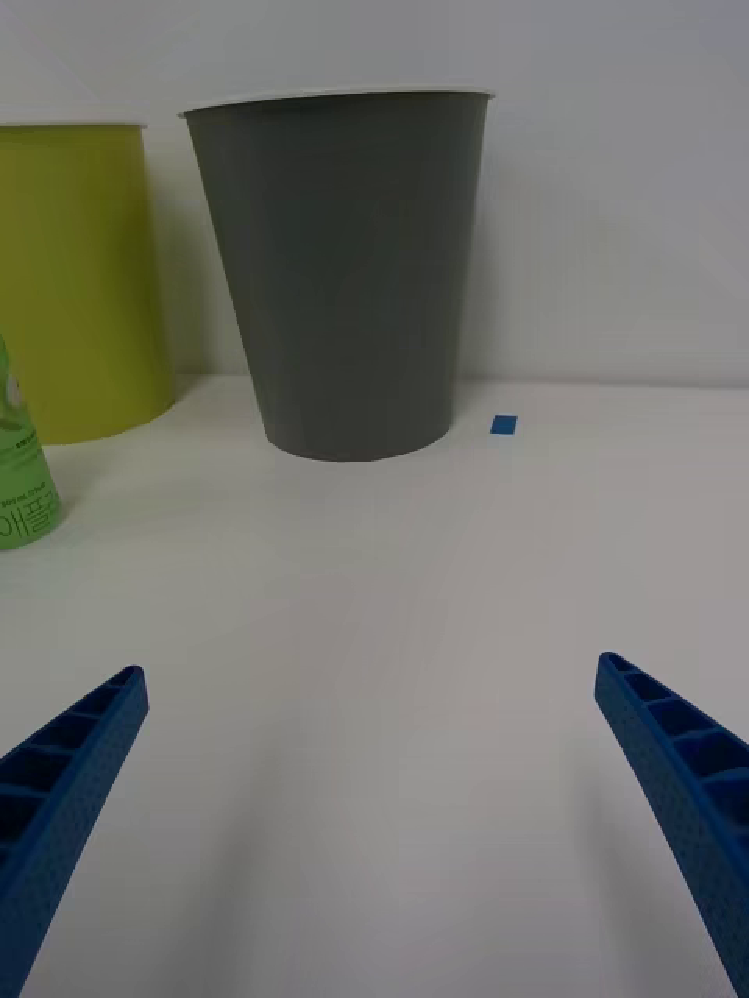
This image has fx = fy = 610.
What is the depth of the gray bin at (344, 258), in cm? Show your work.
Actual size ≈ 22.6 cm
Opposite edges: (337, 94), (355, 459)
Size in pixels = √((355 − 337)² + (459 − 94)²) = 365 px
Distance from the camera = focal length × actual size / size in pixels = 610 × 22.6 / 365 = 37.8 cm
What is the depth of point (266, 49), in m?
0.49
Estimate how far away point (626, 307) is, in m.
0.54
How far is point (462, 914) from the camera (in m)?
0.18
